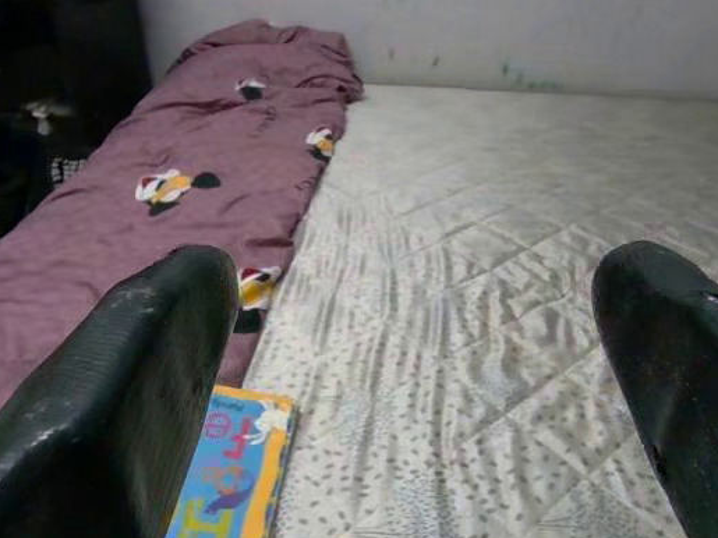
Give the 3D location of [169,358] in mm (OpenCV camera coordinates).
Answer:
(-24, 11, 75)

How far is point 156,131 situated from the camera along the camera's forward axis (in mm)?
1095

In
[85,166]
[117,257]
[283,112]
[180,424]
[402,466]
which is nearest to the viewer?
[180,424]

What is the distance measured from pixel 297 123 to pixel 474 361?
0.692 meters

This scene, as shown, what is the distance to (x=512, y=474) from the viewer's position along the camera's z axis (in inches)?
20.00

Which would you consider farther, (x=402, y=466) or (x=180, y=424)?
(x=402, y=466)

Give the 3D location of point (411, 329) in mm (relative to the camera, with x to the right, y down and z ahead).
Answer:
(63, 70, 671)

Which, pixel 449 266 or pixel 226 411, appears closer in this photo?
pixel 226 411

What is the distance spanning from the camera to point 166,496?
7.8cm

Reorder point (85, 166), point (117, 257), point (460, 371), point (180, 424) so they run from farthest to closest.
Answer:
point (85, 166)
point (117, 257)
point (460, 371)
point (180, 424)

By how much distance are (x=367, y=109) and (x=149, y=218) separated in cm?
61.3

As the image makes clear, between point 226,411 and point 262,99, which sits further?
point 262,99

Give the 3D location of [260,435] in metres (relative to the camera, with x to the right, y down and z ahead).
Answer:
(-0.089, 0.150, 0.530)

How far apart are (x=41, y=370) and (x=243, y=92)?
1.235 metres

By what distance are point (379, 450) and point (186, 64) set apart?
3.564ft

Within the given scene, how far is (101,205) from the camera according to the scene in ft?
2.928

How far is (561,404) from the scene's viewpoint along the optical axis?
22.50 inches

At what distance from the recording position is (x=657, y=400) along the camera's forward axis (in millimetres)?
82

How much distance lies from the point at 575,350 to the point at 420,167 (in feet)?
1.639

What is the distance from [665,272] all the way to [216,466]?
48.1 cm

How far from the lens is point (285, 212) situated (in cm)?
86.3

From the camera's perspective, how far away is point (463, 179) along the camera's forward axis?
1.002 meters

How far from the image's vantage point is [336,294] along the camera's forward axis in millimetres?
726
